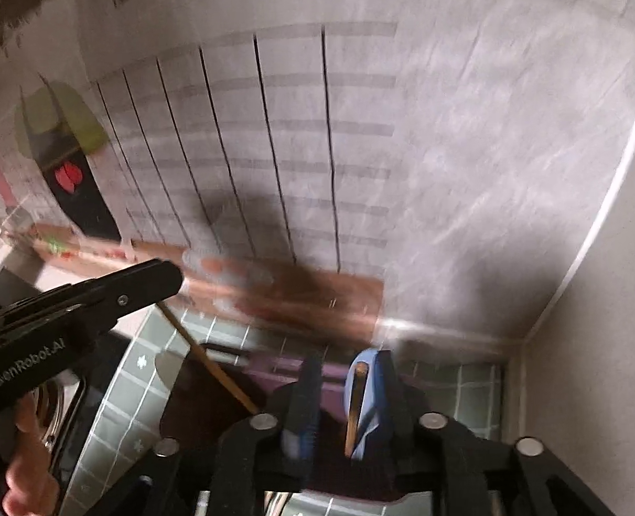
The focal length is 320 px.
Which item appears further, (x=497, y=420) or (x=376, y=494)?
(x=497, y=420)

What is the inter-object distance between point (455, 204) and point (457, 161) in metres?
0.03

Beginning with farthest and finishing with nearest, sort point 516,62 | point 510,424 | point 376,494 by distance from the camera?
point 510,424, point 376,494, point 516,62

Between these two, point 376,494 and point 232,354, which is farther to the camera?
point 232,354

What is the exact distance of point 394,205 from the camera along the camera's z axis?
211mm

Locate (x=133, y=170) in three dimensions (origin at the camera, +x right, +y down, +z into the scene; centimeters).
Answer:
(-17.8, -8.5, 26.7)

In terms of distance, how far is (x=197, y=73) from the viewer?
0.587ft

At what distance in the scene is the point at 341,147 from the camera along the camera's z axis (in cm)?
19.2

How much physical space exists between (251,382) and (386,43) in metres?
0.25

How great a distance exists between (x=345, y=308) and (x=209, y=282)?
16.4 cm

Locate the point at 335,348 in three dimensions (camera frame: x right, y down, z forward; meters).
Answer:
(0.019, 0.099, 0.341)

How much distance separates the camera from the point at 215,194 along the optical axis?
0.26 m

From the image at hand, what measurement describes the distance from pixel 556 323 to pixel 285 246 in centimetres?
23.8

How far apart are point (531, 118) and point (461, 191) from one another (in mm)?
66

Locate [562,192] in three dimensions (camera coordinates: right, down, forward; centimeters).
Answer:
(14.9, -4.3, 15.4)

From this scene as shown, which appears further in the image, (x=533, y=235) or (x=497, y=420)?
(x=497, y=420)

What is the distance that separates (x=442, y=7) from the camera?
11.2 centimetres

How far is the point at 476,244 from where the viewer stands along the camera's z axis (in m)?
0.21

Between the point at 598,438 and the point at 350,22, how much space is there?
261 millimetres

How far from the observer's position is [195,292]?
0.37m

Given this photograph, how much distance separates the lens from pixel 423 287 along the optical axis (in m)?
0.26

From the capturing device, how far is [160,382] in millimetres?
341

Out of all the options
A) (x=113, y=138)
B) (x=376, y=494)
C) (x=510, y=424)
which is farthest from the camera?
(x=113, y=138)
